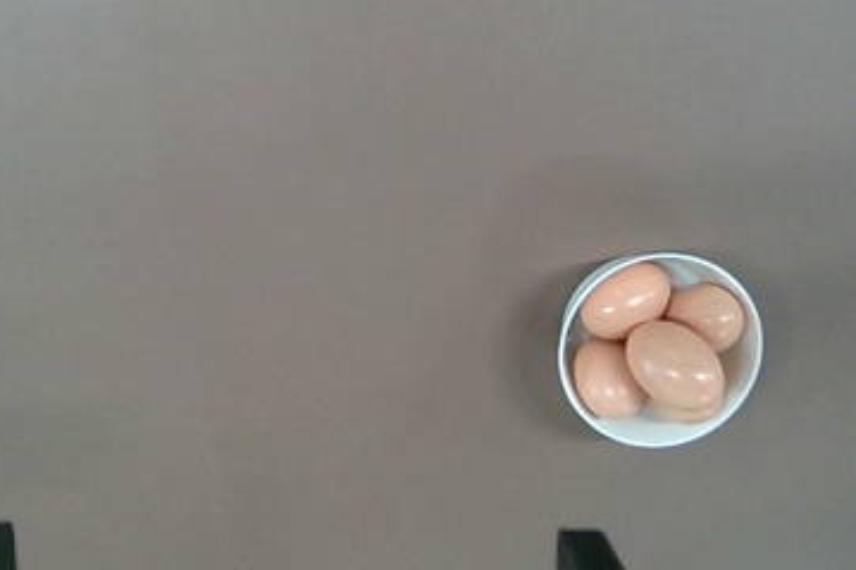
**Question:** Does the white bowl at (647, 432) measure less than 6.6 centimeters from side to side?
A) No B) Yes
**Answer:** A)

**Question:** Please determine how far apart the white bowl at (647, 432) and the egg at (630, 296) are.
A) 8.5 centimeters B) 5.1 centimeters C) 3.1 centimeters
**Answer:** A)

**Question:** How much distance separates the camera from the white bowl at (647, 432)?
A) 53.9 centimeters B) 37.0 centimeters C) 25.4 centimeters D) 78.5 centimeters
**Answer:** A)

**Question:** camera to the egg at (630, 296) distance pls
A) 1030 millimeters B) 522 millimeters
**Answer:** B)

